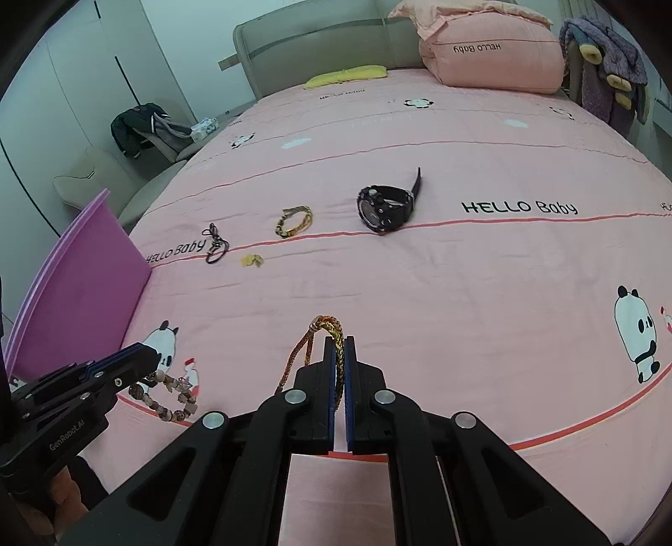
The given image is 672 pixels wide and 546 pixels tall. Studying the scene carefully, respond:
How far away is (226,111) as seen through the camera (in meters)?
1.48

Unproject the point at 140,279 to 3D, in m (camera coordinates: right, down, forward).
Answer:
(-0.357, -0.014, 0.368)

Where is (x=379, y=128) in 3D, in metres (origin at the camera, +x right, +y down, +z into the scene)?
(0.098, -0.368, 0.515)

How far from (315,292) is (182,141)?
1514 millimetres

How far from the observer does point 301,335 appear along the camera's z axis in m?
0.24

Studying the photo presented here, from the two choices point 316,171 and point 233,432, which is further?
point 316,171

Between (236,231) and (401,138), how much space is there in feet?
1.22

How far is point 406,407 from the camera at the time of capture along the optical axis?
0.239 ft

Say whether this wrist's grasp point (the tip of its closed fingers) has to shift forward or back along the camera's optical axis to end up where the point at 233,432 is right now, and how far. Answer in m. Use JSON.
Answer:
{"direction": "back", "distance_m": 0.064}

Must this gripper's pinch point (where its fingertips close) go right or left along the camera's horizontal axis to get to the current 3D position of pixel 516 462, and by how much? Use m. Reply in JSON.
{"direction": "right", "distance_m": 0.047}

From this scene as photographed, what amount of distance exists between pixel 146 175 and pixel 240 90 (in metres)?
0.94

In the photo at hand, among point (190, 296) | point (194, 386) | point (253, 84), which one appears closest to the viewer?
point (194, 386)

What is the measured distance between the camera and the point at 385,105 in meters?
0.64

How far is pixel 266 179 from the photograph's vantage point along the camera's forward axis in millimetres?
478

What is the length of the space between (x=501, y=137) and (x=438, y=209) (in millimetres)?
326

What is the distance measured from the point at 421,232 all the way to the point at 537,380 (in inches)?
8.00

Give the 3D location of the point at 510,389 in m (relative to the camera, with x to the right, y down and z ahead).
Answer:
(0.135, 0.081, 0.158)

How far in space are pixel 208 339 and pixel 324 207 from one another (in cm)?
23.7

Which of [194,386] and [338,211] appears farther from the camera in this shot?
[338,211]

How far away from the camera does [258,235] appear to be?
35.8 cm

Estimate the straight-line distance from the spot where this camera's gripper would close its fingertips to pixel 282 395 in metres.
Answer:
0.05

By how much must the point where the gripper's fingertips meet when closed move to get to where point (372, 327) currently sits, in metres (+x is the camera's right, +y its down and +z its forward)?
(0.029, 0.000, 0.097)

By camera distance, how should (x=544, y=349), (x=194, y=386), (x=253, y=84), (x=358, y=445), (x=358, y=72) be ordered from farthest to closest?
(x=253, y=84), (x=358, y=72), (x=194, y=386), (x=544, y=349), (x=358, y=445)

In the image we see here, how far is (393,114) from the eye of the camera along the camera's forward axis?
57.3 cm

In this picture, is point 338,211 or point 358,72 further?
point 358,72

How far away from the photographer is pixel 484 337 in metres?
0.19

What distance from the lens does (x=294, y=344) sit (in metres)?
0.23
